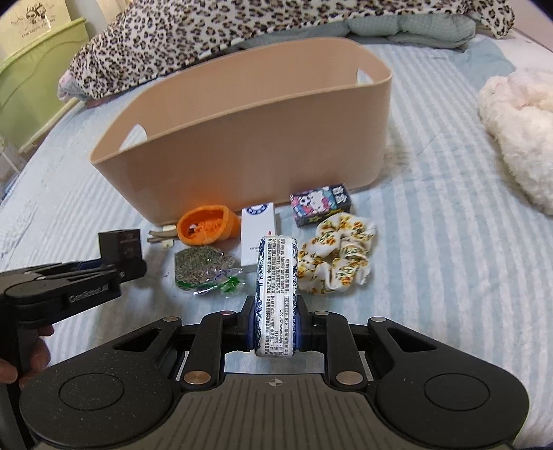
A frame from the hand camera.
What's the camera's distance to pixel (421, 259)?
[A] 19 cm [B] 39 cm [C] 10 cm
[A] 19 cm
How far is pixel (161, 42) from where the picture was taken?
[A] 51 cm [B] 27 cm
[A] 51 cm
How much farther off is pixel (159, 219) than pixel (183, 189)?
[A] 4 cm [B] 2 cm
[A] 4 cm
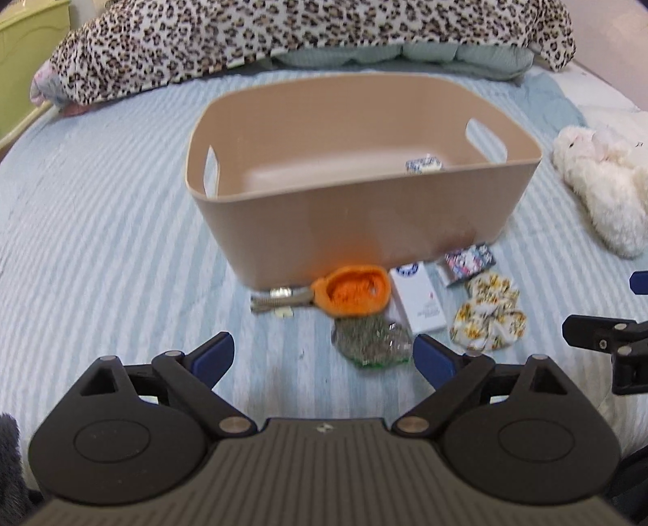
What's the camera's distance to pixel (516, 250)?
[A] 43 cm [B] 18 cm [C] 65 cm [D] 28 cm
[D] 28 cm
How far is pixel (216, 402) from where the picture was taken?
[A] 31 cm [B] 7 cm [C] 14 cm
[B] 7 cm
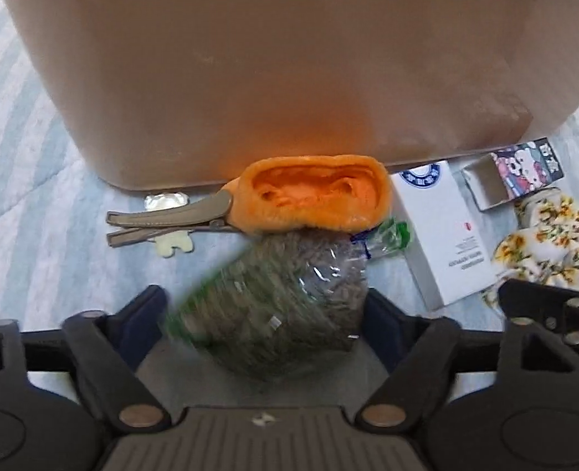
What's the camera's distance to pixel (388, 195)?
[A] 15 cm [B] 8 cm
[A] 15 cm
How far is pixel (194, 157) from where the picture was taken?
[A] 5 cm [B] 26 cm [C] 15 cm [D] 8 cm
[C] 15 cm
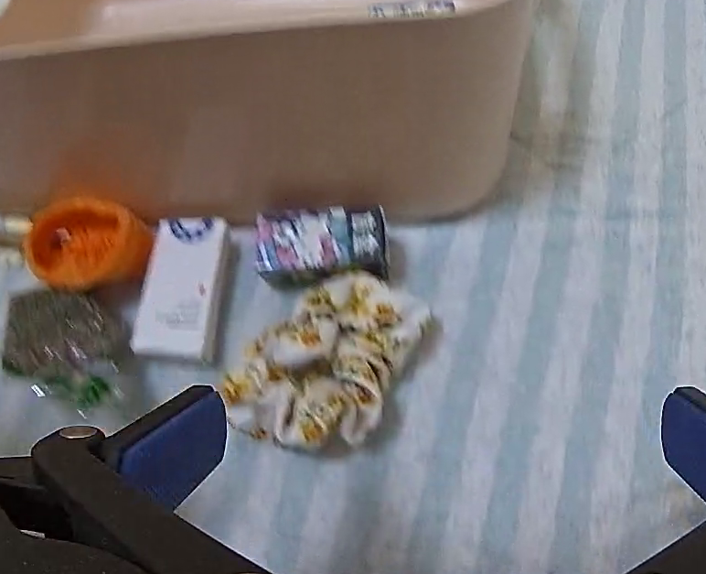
What's the camera's distance to pixel (566, 100)?
[A] 66 cm [B] 32 cm
[B] 32 cm
How far is pixel (635, 433) from where the picture was taken?
[A] 47 cm [B] 23 cm [C] 12 cm [D] 94 cm
[B] 23 cm
